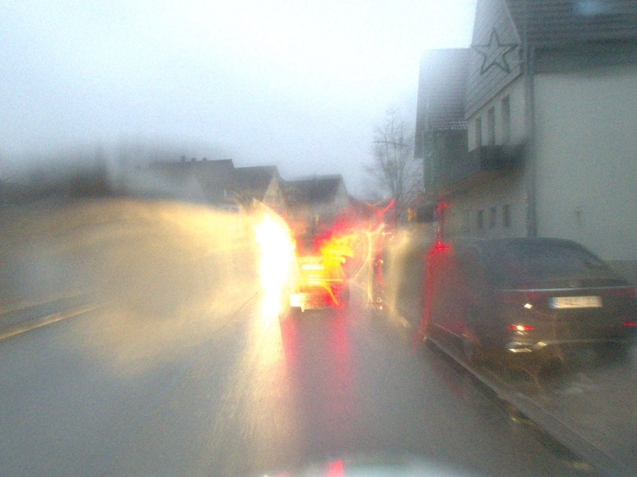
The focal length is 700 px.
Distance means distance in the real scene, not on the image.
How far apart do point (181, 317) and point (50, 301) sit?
9.92ft

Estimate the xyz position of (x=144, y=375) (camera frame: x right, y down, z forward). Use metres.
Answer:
(-1.96, 1.48, 7.91)

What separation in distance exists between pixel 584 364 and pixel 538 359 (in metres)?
0.98

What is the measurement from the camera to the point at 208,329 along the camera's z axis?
11754mm

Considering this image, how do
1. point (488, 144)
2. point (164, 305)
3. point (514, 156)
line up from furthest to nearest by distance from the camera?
point (488, 144) → point (514, 156) → point (164, 305)

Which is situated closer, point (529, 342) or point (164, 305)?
point (529, 342)

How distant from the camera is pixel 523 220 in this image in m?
19.5

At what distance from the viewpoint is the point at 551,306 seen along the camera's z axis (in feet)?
24.8

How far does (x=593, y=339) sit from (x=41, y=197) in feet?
124

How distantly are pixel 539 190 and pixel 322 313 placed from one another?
7118 millimetres

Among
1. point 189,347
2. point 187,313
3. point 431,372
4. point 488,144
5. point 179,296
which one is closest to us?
point 431,372

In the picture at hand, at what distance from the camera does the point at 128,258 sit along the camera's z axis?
21.5 metres

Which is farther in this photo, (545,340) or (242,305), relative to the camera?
(242,305)

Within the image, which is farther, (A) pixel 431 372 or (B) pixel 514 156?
(B) pixel 514 156

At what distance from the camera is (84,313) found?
13943mm

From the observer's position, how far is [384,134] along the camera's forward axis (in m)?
24.7

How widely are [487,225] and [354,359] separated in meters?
15.5

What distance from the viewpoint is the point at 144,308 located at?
50.6 ft

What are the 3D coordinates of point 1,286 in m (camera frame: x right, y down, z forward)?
(-5.70, 0.82, 12.59)

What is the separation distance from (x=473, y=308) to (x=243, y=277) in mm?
8332

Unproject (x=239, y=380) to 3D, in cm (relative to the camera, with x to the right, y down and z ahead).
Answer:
(-87, 148, 768)

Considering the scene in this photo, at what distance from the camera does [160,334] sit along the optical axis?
11212mm

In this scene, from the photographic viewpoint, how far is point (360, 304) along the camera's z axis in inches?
641
